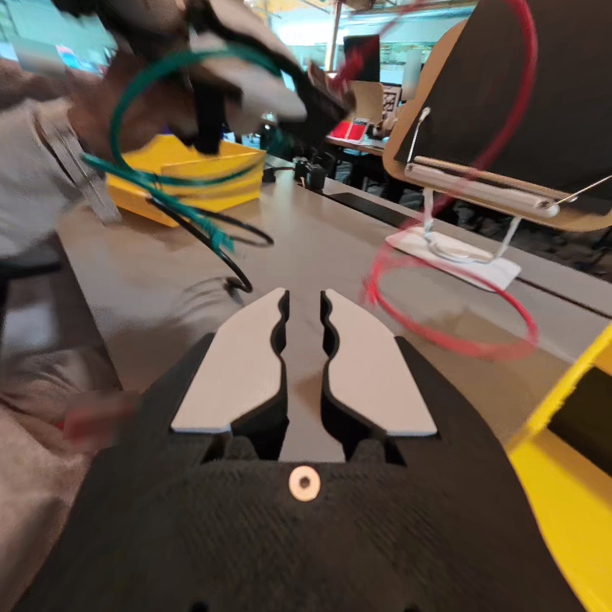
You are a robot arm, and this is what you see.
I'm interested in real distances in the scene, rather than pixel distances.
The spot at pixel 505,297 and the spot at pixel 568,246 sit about 3558 mm from each other.
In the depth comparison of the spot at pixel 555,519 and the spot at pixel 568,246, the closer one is the spot at pixel 555,519.
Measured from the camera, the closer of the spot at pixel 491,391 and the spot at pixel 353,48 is the spot at pixel 491,391.
